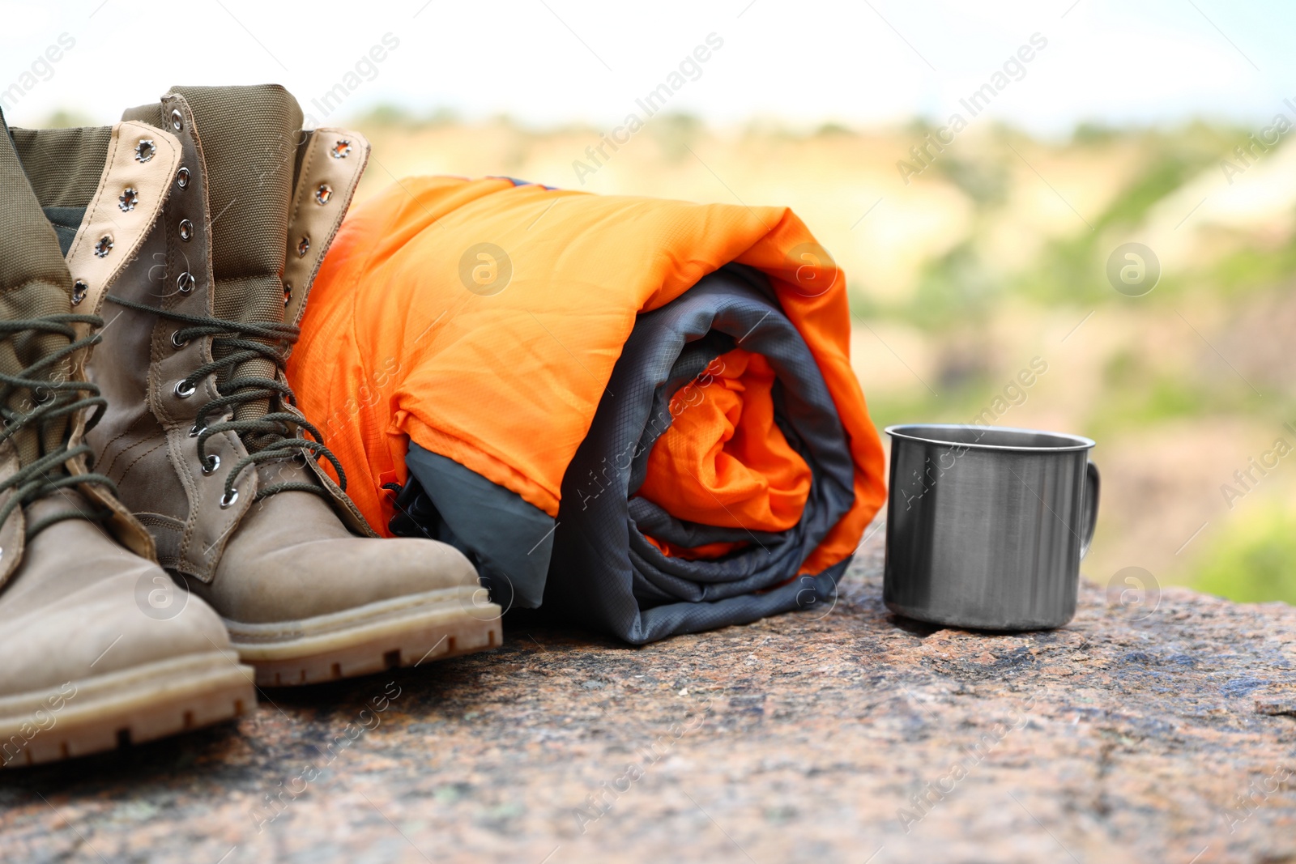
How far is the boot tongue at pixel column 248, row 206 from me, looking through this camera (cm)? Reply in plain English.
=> In this image, the depth of the boot tongue at pixel column 248, row 206 is roughly 74.0 centimetres.
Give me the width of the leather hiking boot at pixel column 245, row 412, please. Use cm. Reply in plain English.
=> The estimated width of the leather hiking boot at pixel column 245, row 412 is 8.8 centimetres.
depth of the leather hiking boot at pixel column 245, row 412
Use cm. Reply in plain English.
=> The range from the camera to the leather hiking boot at pixel column 245, row 412 is 72.4 centimetres.
